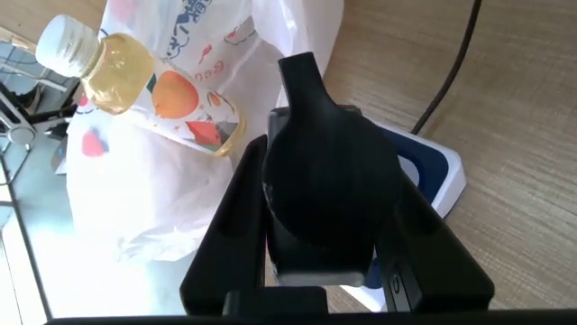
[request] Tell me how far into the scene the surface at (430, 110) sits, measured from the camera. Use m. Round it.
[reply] 0.22
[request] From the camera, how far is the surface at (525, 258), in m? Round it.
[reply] 0.17
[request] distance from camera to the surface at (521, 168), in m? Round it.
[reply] 0.18
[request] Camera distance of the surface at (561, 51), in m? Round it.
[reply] 0.19
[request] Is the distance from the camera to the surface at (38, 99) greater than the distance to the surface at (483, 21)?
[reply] Yes.
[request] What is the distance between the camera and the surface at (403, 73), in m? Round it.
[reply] 0.24
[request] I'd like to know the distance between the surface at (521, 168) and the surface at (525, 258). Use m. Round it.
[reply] 0.05
